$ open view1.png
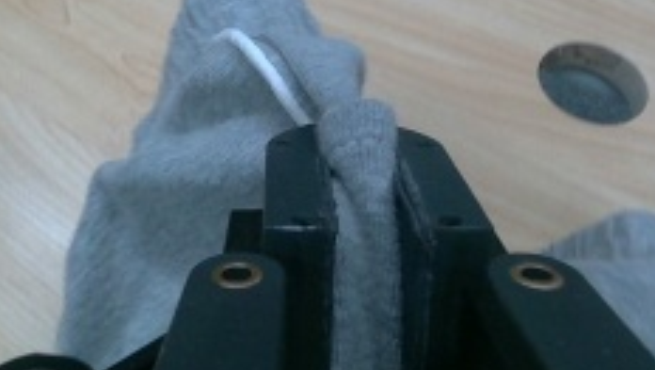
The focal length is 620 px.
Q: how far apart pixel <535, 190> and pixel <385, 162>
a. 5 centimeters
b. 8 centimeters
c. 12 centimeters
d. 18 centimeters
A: d
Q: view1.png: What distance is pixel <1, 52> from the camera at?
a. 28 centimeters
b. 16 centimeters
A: a
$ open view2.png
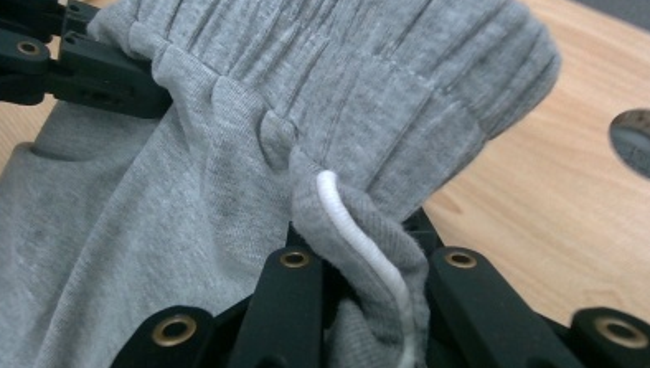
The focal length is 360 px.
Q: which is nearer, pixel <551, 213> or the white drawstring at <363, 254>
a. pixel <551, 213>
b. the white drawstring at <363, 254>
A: b
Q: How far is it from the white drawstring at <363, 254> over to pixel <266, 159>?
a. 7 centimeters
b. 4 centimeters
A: b
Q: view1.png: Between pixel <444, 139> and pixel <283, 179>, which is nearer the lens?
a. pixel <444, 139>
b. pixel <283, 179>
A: b
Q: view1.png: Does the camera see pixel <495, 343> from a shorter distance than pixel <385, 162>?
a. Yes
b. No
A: a
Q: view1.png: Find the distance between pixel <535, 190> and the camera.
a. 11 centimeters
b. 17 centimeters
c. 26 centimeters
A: c
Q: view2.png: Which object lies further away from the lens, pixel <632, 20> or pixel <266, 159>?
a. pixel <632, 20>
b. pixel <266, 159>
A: a
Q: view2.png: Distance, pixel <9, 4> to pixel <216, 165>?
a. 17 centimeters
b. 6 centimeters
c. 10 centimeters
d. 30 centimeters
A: c
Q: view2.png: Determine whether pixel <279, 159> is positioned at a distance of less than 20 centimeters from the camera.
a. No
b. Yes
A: b
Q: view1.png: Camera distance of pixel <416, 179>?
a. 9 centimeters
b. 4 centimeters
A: a
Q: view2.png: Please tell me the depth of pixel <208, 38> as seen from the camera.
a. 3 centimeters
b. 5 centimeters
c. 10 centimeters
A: c
